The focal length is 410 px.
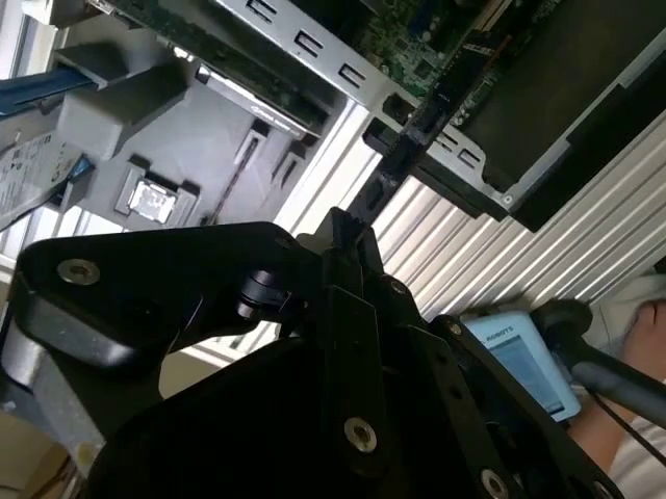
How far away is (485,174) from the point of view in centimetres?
20.7

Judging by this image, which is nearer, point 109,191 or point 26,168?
point 26,168

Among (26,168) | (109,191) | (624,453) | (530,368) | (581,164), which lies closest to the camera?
(581,164)

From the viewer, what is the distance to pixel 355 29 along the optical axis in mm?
307

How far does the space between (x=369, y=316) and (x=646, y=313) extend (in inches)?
31.12

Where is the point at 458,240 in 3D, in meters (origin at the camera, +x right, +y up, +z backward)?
(0.129, 0.008, -0.420)

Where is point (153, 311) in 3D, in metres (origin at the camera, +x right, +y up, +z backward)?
(-0.031, -0.011, -0.072)

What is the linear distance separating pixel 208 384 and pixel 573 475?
0.231ft

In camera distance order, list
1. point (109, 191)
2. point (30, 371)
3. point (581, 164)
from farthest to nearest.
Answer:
point (109, 191) → point (581, 164) → point (30, 371)

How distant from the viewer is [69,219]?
1.280ft

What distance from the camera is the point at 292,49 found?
17.0 centimetres

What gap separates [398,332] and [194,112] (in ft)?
0.99

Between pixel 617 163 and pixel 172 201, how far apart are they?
412mm

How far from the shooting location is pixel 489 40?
0.12 meters

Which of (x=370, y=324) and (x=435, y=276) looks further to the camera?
(x=435, y=276)

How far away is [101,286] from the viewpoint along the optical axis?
70 millimetres

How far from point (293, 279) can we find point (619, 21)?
9.85 inches

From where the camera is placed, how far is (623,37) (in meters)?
0.21

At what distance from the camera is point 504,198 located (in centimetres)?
21.5

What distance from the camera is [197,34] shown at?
27.0cm

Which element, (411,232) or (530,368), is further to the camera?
(530,368)

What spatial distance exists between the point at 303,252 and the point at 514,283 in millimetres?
396

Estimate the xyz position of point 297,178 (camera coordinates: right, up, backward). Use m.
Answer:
(-0.031, 0.062, -0.364)
